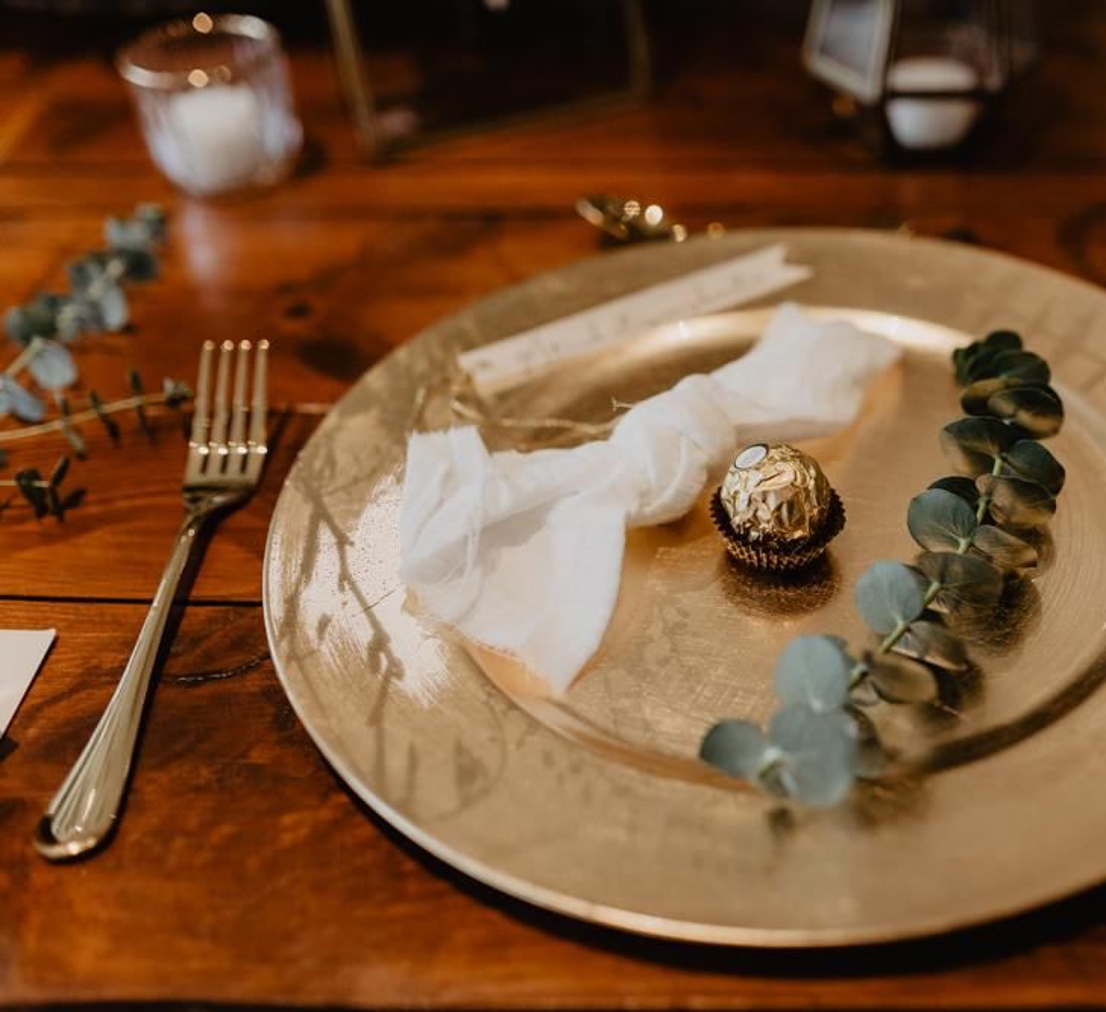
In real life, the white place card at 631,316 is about 13.2 cm long.
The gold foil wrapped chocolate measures 3.8 cm across.
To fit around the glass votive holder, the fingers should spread 7.3 cm.
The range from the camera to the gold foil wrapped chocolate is 54.3 cm.
